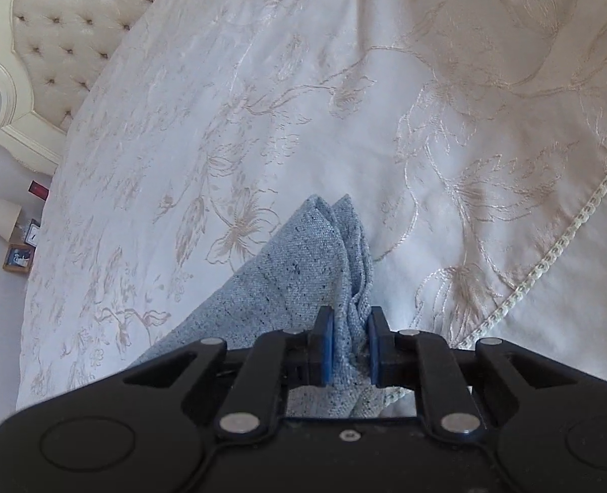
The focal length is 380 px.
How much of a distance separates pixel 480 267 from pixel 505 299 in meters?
0.022

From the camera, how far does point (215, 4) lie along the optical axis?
0.779 metres

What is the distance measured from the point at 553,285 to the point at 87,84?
187.4cm

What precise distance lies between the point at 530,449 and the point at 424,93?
24.2cm

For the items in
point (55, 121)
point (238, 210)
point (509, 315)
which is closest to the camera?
point (509, 315)

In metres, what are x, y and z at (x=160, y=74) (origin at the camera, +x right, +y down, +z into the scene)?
(-0.359, -0.407, 0.790)

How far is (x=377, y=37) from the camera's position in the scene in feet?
0.917

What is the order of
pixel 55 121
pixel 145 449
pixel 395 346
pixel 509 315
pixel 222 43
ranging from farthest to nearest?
pixel 55 121, pixel 222 43, pixel 509 315, pixel 395 346, pixel 145 449

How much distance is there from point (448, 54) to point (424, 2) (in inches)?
2.37

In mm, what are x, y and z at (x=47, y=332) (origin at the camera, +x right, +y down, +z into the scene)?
(-558, 189, 652)

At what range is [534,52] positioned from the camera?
0.160m

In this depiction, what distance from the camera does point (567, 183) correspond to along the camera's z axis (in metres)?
0.144

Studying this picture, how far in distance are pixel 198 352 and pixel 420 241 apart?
0.155 m

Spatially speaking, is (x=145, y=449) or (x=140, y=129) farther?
(x=140, y=129)

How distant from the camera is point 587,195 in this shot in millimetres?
134

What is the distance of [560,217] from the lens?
0.476 ft

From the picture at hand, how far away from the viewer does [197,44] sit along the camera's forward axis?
2.215ft

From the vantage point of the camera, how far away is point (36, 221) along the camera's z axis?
1.750m

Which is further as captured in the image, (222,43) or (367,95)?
(222,43)

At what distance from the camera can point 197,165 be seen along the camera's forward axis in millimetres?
376

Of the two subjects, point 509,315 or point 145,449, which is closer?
point 145,449

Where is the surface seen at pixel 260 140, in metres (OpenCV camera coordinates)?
(-0.039, -0.093, 0.320)

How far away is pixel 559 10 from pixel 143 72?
1150 mm
